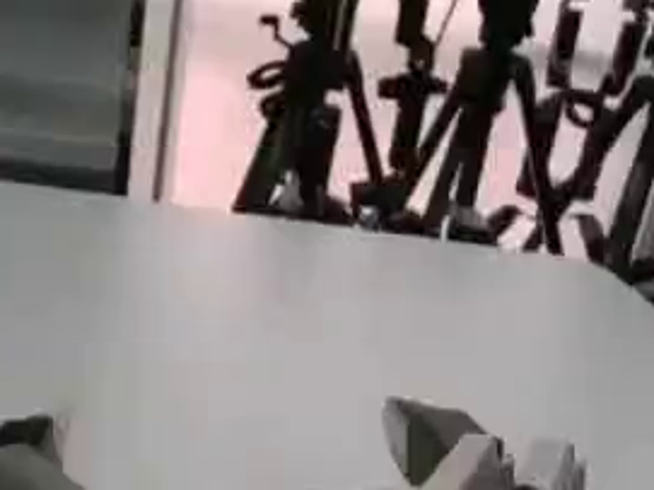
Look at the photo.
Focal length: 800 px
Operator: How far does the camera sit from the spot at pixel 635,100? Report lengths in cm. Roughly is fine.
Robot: It's roughly 131 cm from the lens.
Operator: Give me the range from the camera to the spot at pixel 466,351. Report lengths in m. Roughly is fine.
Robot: 0.44 m or so.
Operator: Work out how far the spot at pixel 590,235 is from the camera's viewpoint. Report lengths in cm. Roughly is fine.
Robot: Roughly 141 cm from the viewpoint.
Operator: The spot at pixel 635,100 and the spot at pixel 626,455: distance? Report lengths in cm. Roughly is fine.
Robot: Around 105 cm.
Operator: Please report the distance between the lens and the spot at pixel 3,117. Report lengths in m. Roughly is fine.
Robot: 1.08 m, roughly.
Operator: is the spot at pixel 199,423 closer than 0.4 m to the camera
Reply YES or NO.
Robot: YES
